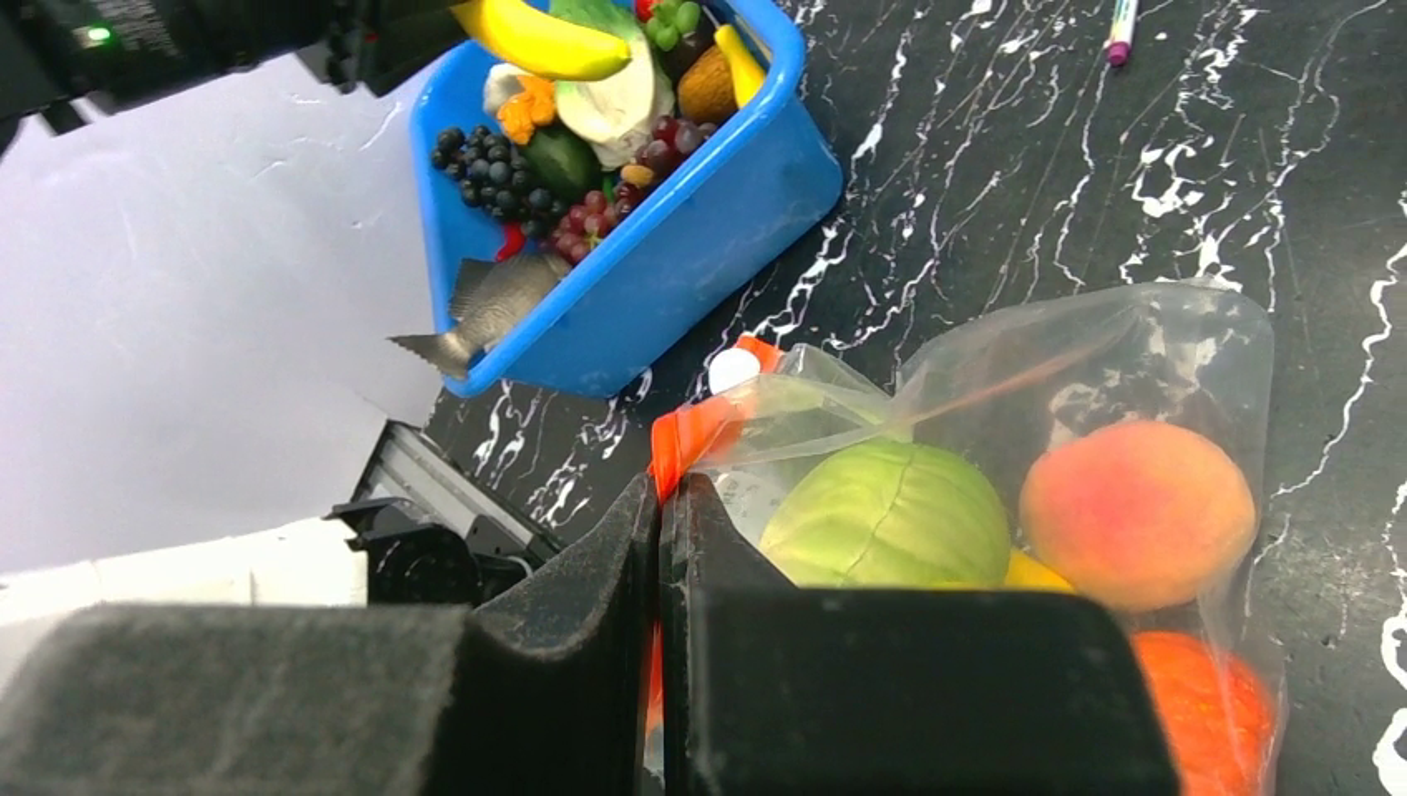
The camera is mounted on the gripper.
How much is the width of the peach-coloured fruit at (1135, 496), in inches? A rough figure will do. 3
How far off is the peach-coloured fruit at (1135, 496) from whoever took this picture, in inches? A rough figure will do. 12
Using depth, how far is the yellow banana at (555, 48) from the peach-coloured fruit at (1135, 496), in inches? A rough figure will do. 14
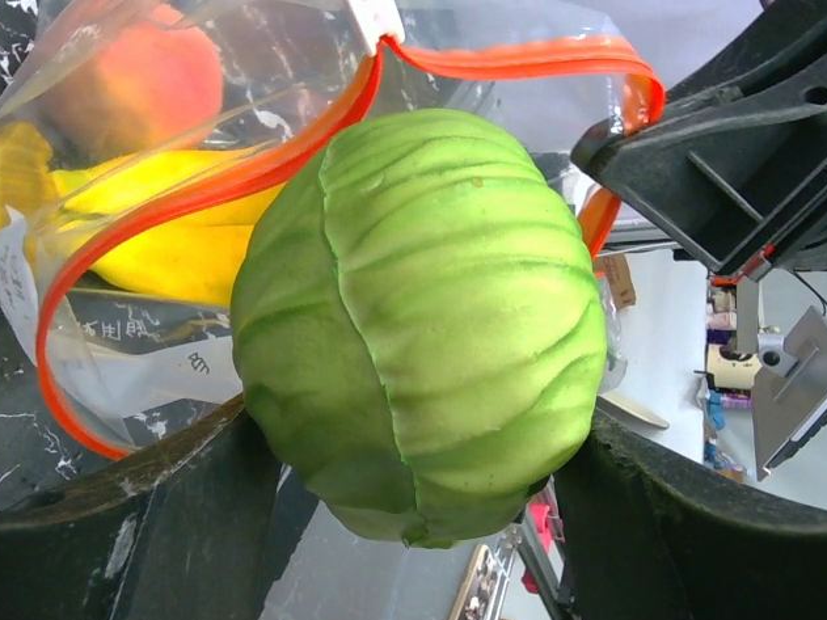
How much is the width of the green cabbage, in inches? A rough figure will do. 3
How far off is the green cabbage from whoever took this picture, in inches? A rough figure will do. 4
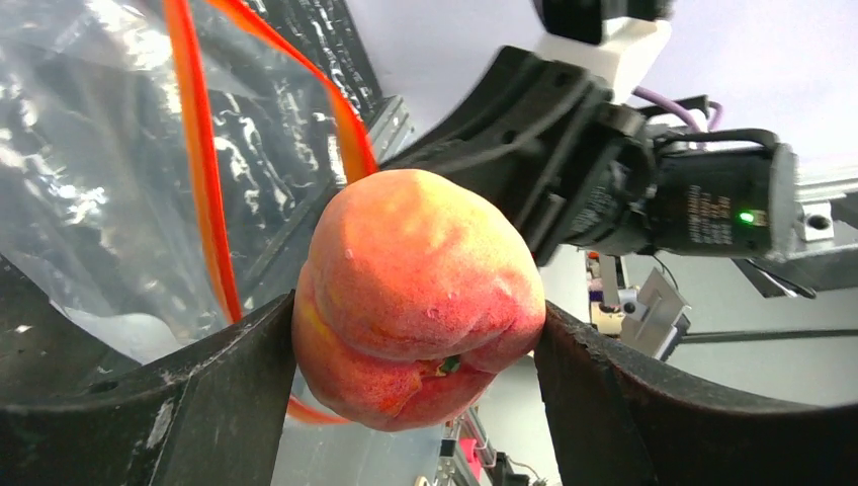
How much is the width of the peach, in inches? A rough figure will do. 3
How far off is the peach from whoever took this picture, in inches? A rough figure will do. 4
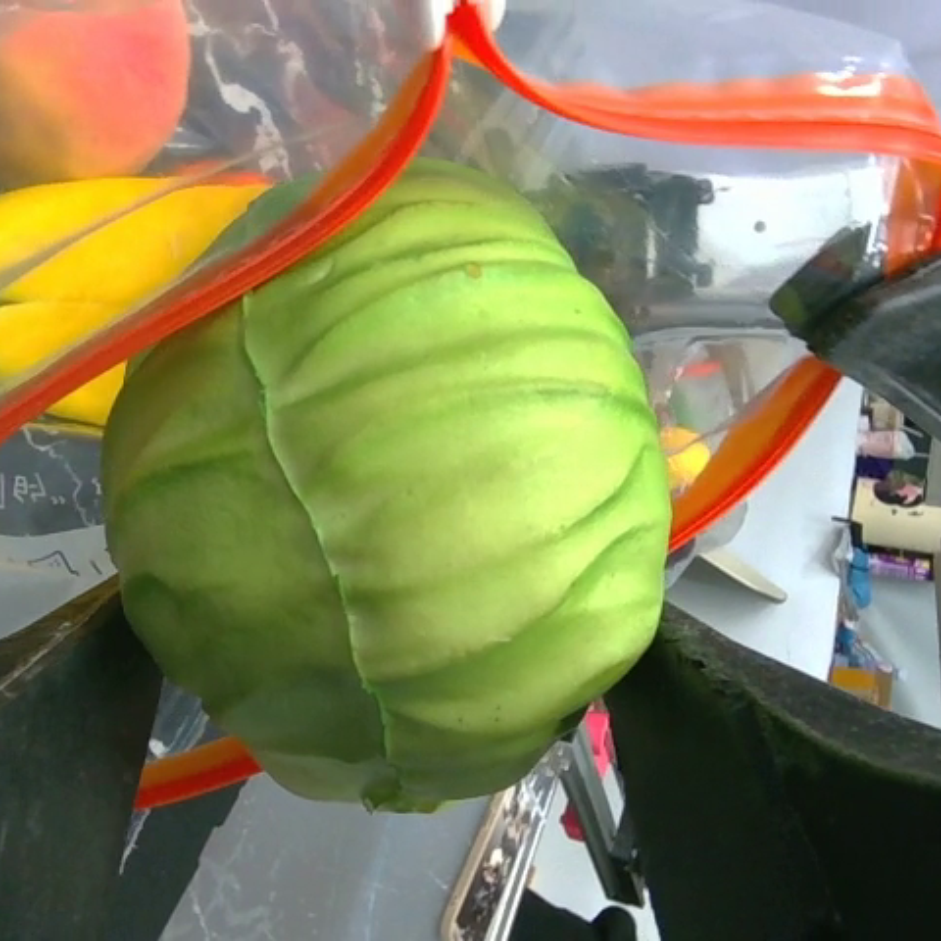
How far off is the green cabbage from whoever took this picture, in inches? A rough figure will do. 4
